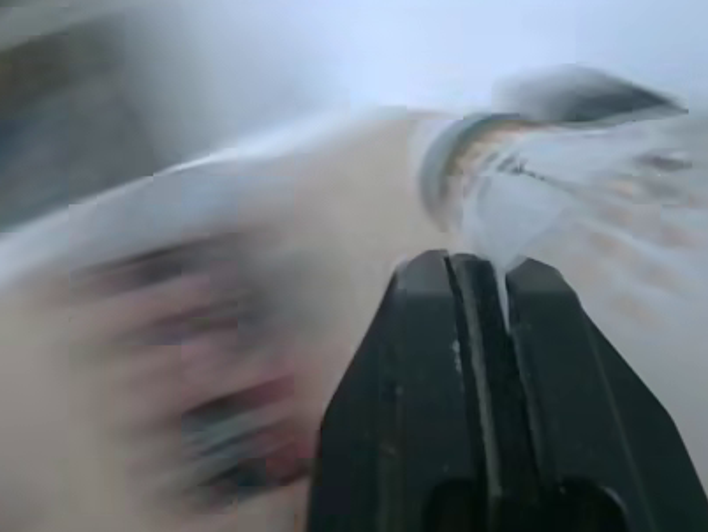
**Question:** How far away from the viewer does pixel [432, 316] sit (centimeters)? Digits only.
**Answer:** 7.3

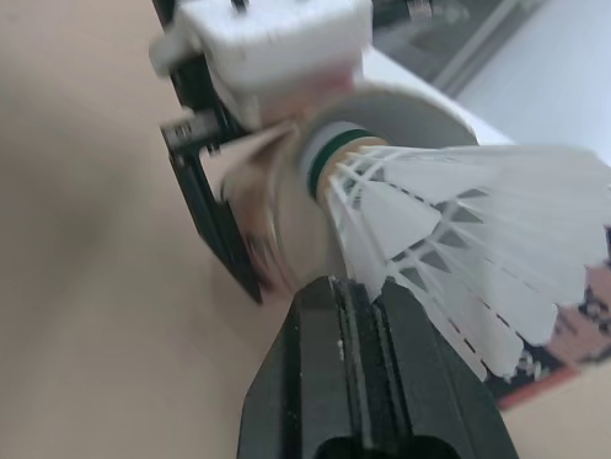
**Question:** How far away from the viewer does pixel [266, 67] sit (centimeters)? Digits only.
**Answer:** 13.3

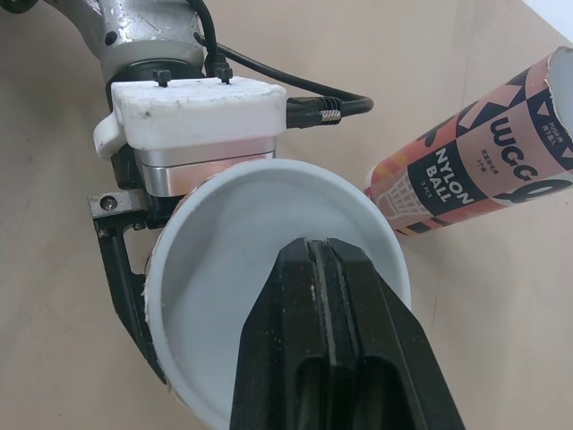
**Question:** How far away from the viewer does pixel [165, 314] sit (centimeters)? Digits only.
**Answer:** 8.2

